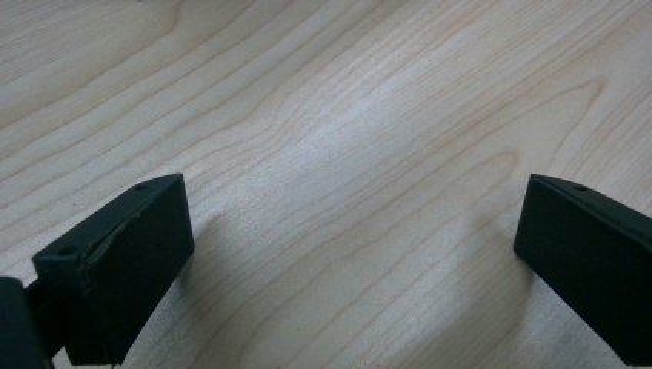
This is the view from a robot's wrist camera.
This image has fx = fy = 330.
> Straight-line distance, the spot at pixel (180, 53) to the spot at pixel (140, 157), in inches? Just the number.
2.0
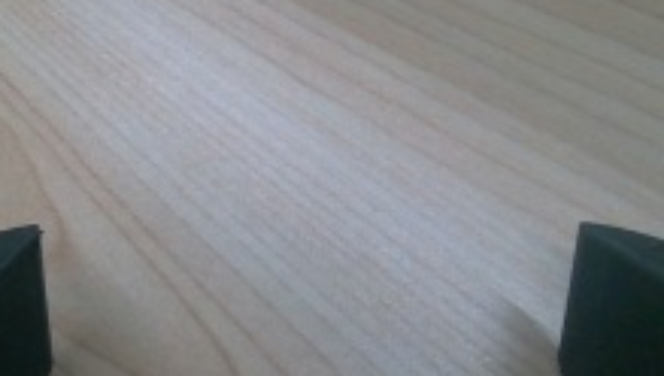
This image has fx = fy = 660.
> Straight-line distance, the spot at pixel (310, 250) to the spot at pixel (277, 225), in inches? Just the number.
0.3
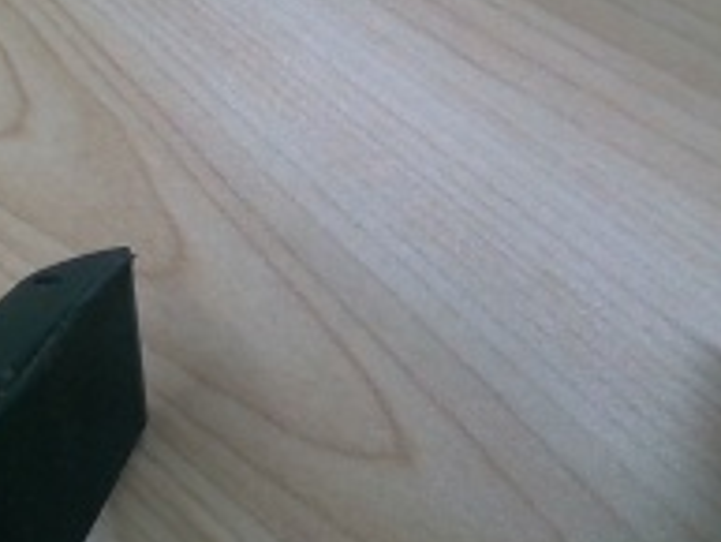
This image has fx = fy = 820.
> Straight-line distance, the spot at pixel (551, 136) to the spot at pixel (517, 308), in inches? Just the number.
1.2
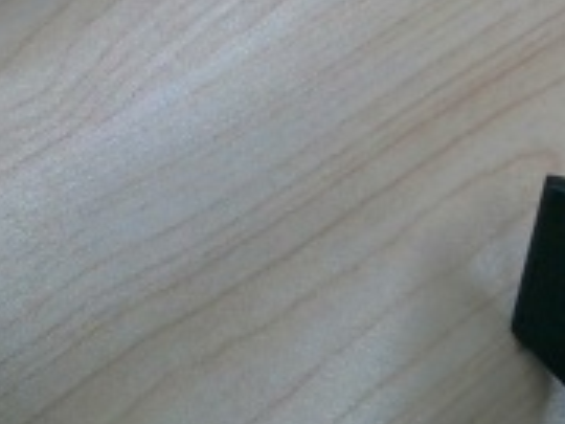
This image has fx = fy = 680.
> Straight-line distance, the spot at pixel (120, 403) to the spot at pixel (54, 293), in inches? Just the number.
0.8
